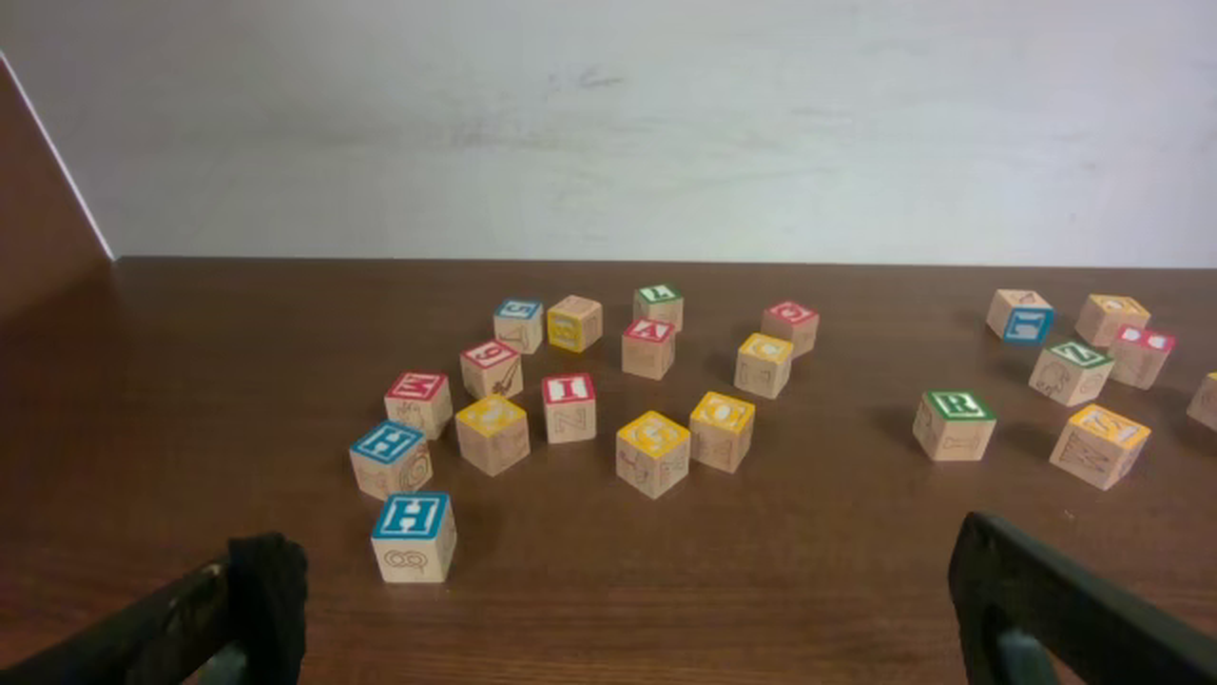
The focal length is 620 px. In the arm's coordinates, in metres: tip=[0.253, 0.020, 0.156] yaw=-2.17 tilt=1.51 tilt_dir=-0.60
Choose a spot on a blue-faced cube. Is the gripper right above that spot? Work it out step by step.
Blue-faced cube: pixel (390, 455)
Where the gripper would land: below the image
Error right in the image ≈ -0.118 m
Error up in the image ≈ 0.192 m
Image right, in the arm's axes = (cos(yaw), sin(yaw)) = (cos(-2.17), sin(-2.17)) = (-0.564, -0.826)
Image up, in the arm's axes = (-sin(yaw), cos(yaw)) = (0.826, -0.564)
Move = error right * image right + error up * image up = -0.118 * (-0.564, -0.826) + 0.192 * (0.826, -0.564) = (0.225, -0.011) m
Goal = tip + move = (0.253, 0.020) + (0.225, -0.011) = (0.478, 0.009) m
Length of the move = sqrt(0.225^2 + (-0.011)^2) = 0.225 m
Lined up (within 0.02 m)? 0.225 >= 0.02, so no
